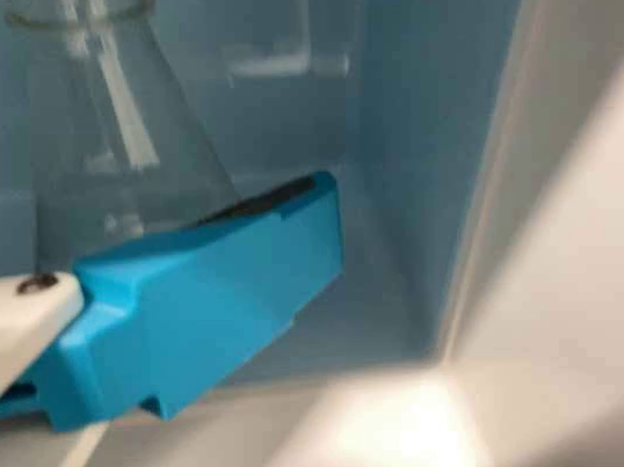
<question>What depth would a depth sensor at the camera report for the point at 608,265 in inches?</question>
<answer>Approximately 4.0 inches</answer>
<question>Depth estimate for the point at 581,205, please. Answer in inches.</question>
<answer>Approximately 4.2 inches</answer>
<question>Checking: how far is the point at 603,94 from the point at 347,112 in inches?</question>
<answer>Approximately 5.4 inches</answer>
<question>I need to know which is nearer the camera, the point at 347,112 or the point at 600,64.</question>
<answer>The point at 600,64</answer>
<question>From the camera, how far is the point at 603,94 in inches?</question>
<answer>Approximately 3.9 inches</answer>
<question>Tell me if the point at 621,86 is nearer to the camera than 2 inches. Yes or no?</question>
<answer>No</answer>
